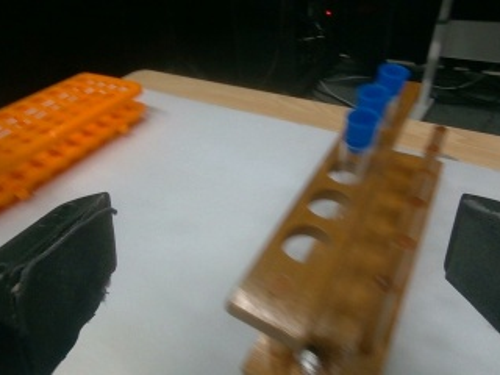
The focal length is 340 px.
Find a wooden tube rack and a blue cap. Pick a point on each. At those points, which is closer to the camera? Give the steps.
Wooden tube rack: at (317, 294), depth ≈ 13.9 cm
Blue cap: at (392, 74), depth ≈ 20.7 cm
Comparison: 13.9 < 20.7
Closer: wooden tube rack
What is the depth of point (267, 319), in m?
0.133
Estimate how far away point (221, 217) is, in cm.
29.9
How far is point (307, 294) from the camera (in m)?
0.140
